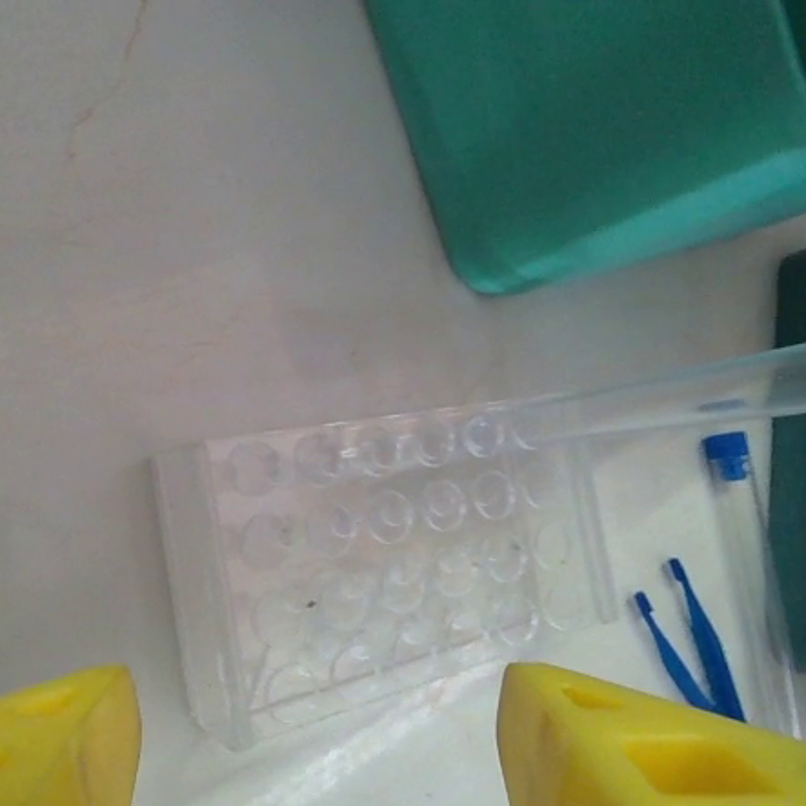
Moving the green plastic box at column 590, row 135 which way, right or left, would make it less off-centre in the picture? left
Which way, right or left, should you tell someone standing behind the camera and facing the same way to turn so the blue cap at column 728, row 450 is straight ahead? right
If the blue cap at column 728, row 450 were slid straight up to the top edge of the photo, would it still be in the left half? no
